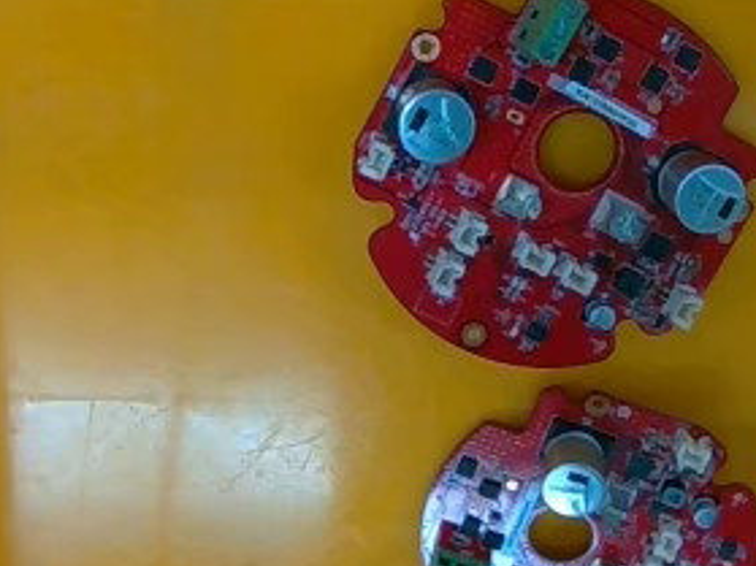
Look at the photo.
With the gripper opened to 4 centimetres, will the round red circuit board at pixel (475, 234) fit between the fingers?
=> no
